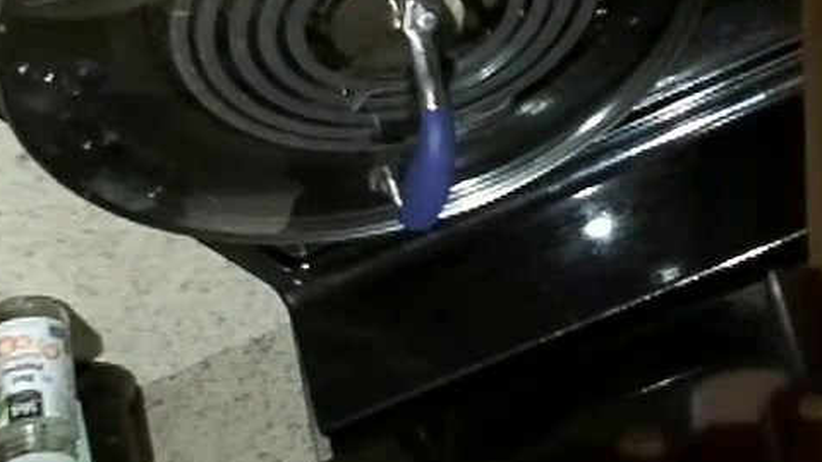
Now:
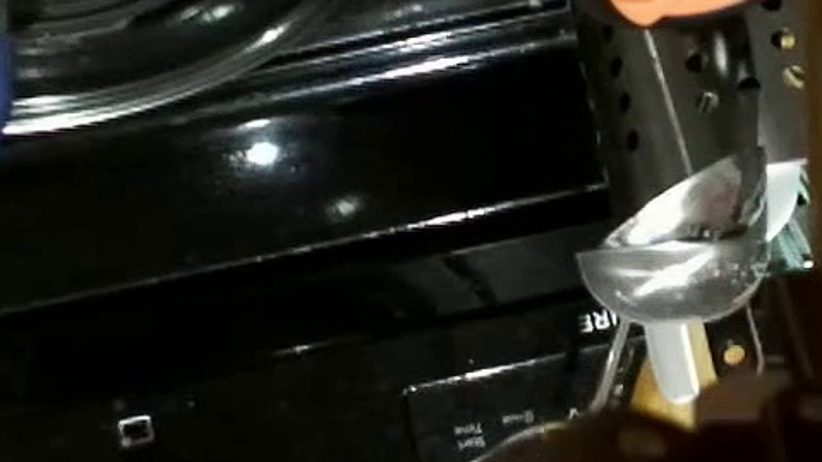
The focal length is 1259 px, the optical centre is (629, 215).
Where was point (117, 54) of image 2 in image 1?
[502, 134]
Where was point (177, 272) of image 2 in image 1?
[578, 321]
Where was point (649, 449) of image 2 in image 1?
on the gripper
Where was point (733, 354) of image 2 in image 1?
out of view
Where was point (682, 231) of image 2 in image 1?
out of view
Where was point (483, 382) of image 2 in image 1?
out of view
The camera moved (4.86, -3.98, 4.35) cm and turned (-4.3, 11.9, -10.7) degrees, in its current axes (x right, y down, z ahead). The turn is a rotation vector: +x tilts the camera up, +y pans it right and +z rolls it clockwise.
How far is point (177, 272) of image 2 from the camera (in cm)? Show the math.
Same point in image 1: (578, 321)
Lens distortion: small
Corrected for the turn = (578, 321) rotated by (4.3, -11.9, 10.7) degrees = (301, 192)
Disparity in x = 301 - 177 = 124 px
Pixels from centre = 301 - 629 = -328 px
Depth = (focal length * move right - pixels from centre * move ahead) / disparity = (1259 * 4.86 - (-328) * 4.35) / 124 = (6118.74 - (-1426.8)) / 124 = 7545.54 / 124 = 60.9 cm
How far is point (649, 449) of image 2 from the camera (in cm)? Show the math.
Same point in image 1: it moves with the camera, so can't triangulate
Estimated depth ~ 11.9 cm
